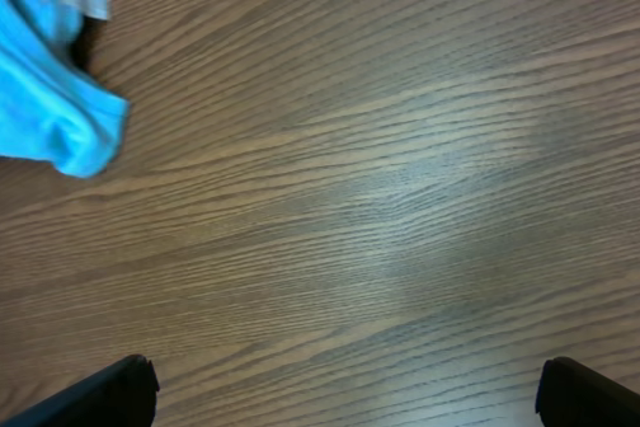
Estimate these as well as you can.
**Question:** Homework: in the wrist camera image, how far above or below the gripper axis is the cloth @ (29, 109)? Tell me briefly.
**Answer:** A correction of 20 mm up.

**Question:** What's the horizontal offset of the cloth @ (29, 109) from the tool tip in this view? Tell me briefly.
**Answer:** About 258 mm to the left, I think.

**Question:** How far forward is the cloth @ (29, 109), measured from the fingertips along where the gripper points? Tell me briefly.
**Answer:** Something like 265 mm.

